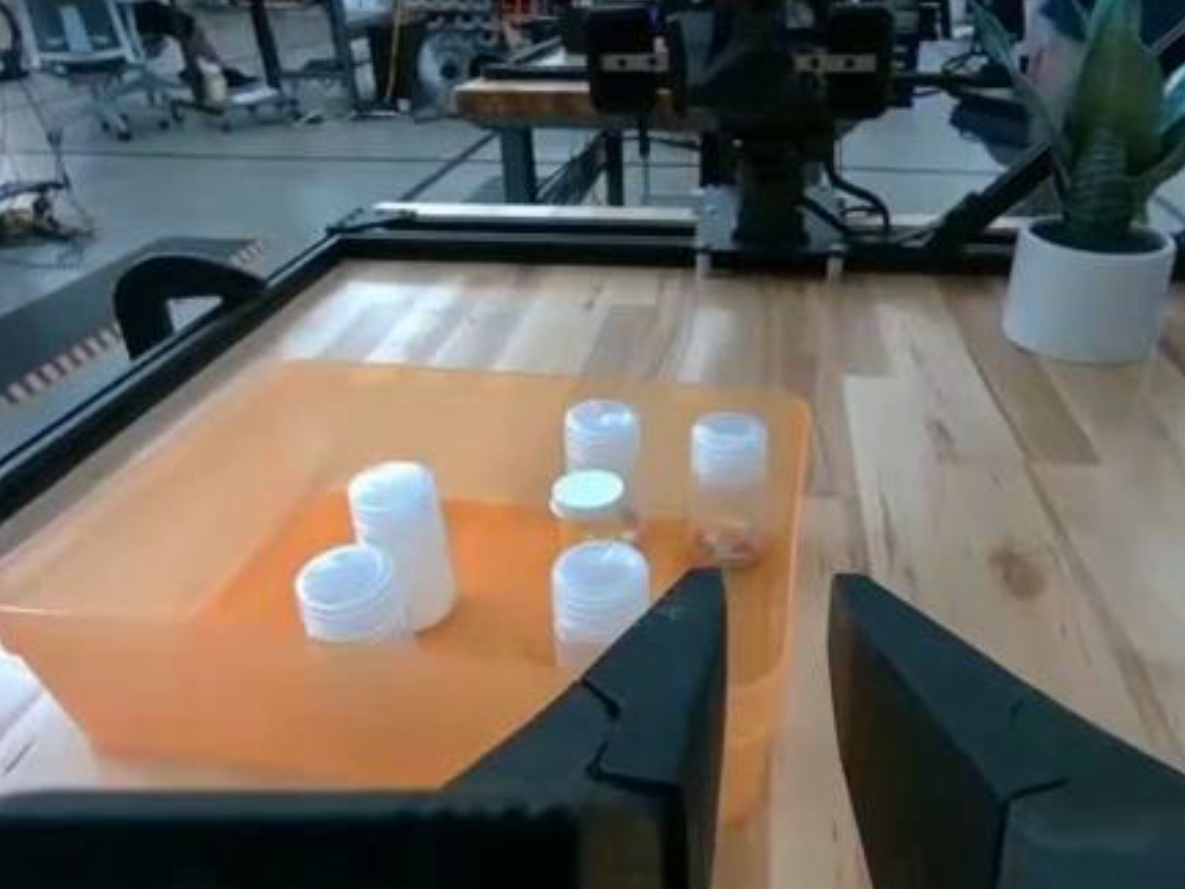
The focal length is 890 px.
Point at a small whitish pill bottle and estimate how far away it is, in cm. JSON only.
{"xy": [349, 585], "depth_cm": 28.2}
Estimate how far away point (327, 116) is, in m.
4.594
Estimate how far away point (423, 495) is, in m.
0.336
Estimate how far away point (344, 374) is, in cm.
42.2
